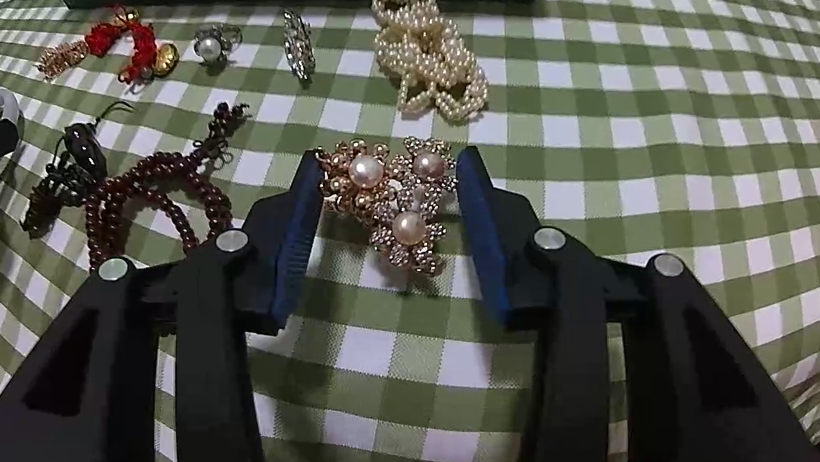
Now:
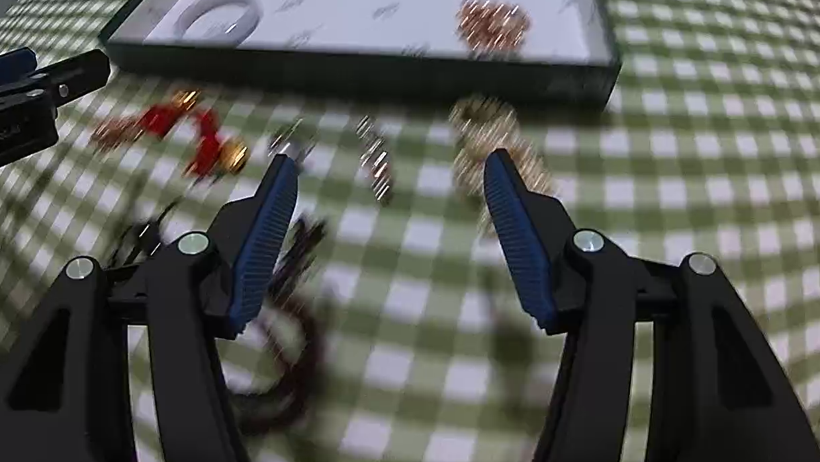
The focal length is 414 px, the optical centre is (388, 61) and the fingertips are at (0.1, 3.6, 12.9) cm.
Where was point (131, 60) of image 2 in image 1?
out of view
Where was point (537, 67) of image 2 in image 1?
out of view
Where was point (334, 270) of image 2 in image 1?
[250, 154]
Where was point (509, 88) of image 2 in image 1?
out of view
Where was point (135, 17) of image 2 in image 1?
out of view
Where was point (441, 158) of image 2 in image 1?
[363, 46]
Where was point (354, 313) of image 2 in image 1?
[269, 191]
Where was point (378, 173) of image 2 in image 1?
[297, 54]
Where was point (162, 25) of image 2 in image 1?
out of view
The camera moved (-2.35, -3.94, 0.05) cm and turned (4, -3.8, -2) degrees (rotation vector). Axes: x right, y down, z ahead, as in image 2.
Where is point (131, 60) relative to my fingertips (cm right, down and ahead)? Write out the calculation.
Match in image 1: out of view, so can't triangulate
Estimated depth ≈ 24.4 cm
Right of the camera ≈ -17.6 cm
Down from the camera ≈ -0.1 cm
Offset = (right, down, depth) - fingertips = (-17.6, -0.1, 24.4) - (0.1, 3.6, 12.9) = (-17.7, -3.7, 11.5) cm
Between the fingers? no
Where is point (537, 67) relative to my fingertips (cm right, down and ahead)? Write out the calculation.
Match in image 1: out of view, so can't triangulate
Estimated depth ≈ 17.7 cm
Right of the camera ≈ 6.7 cm
Down from the camera ≈ 0.3 cm
Offset = (right, down, depth) - fingertips = (6.7, 0.3, 17.7) - (0.1, 3.6, 12.9) = (6.6, -3.3, 4.8) cm
Between the fingers? no
